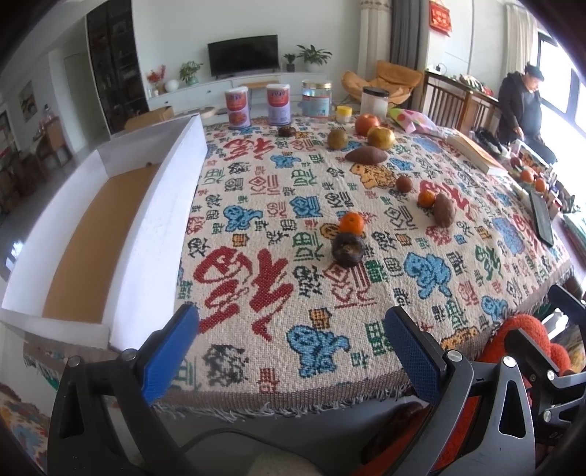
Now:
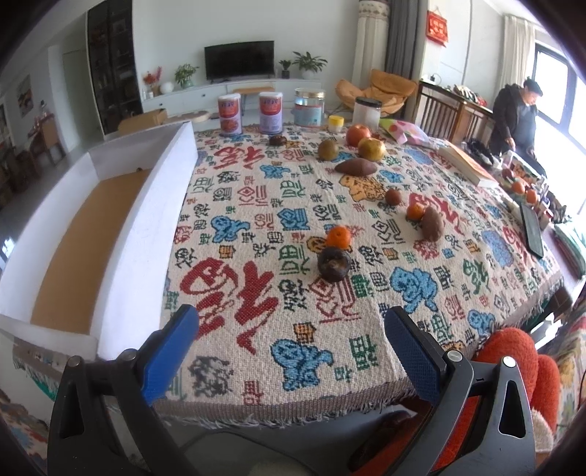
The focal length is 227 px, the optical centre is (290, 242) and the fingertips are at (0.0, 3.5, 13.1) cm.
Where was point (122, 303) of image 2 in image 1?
[135, 293]
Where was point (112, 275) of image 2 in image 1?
[125, 266]
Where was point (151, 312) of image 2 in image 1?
[164, 302]
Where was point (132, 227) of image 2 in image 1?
[145, 216]
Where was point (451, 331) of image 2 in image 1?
[465, 317]
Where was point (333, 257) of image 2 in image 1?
[347, 243]
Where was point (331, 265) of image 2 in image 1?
[346, 251]
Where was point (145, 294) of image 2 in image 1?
[158, 284]
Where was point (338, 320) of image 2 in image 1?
[353, 305]
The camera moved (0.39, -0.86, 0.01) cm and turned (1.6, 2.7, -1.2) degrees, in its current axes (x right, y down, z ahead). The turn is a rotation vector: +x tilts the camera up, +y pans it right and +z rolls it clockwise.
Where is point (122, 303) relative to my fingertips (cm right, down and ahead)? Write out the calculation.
In image 1: (135, 293)
Lens distortion: too large to triangulate
Depth: about 15.1 cm
Right of the camera: about -14.5 cm
Down from the camera: about 5.3 cm
From the fingertips = (right, down, depth) - fingertips = (-14.5, 5.3, 15.1) - (0.0, 3.5, 13.1) = (-14.5, 1.8, 2.0) cm
Would closing now pinch that exact spot? no
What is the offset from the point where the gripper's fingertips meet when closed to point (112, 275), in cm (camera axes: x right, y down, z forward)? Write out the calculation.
In image 1: (125, 266)
Lens distortion: too large to triangulate
Depth: about 14.7 cm
Right of the camera: about -15.1 cm
Down from the camera: about 2.8 cm
From the fingertips = (right, down, depth) - fingertips = (-15.1, 2.8, 14.7) - (0.0, 3.5, 13.1) = (-15.1, -0.7, 1.6) cm
Would closing now pinch that exact spot? no
